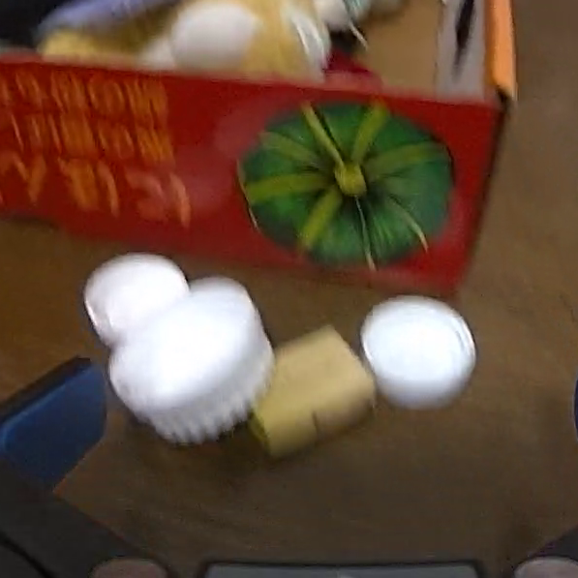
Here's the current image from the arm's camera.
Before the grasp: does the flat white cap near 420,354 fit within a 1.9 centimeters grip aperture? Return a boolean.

False

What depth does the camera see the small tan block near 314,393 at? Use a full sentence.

The camera is separated from the small tan block near 314,393 by 17.3 centimeters.

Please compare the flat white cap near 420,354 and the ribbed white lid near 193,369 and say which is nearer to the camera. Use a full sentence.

Looking at the flat white cap near 420,354 and the ribbed white lid near 193,369, the camera sits closer to the ribbed white lid.

